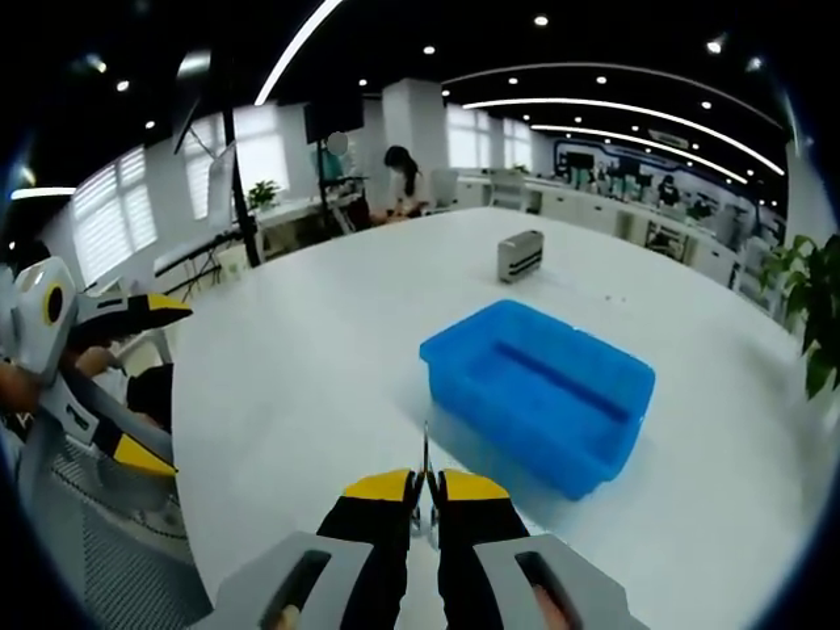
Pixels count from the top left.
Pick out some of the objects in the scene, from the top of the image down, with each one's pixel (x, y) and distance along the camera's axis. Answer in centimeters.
- black monitor: [344, 113], 131.4 cm
- black monitor: [579, 160], 387.0 cm
- black monitor: [628, 166], 329.3 cm
- white office chair: [442, 181], 213.3 cm
- white office chair: [508, 190], 257.6 cm
- green potted plant: [263, 193], 236.2 cm
- white desk: [288, 210], 186.3 cm
- gray metal box: [519, 255], 40.5 cm
- blue plastic bin: [561, 400], 22.2 cm

